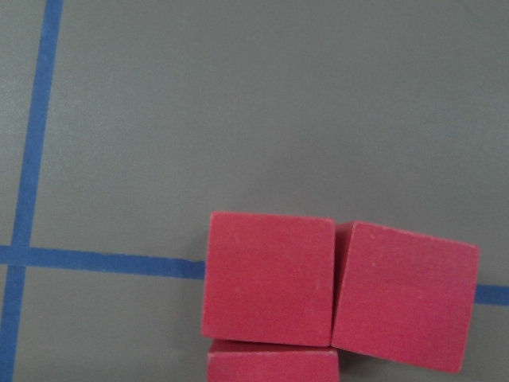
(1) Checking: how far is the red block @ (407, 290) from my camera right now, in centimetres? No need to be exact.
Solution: It's 15 cm away.
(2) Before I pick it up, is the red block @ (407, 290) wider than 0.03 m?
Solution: yes
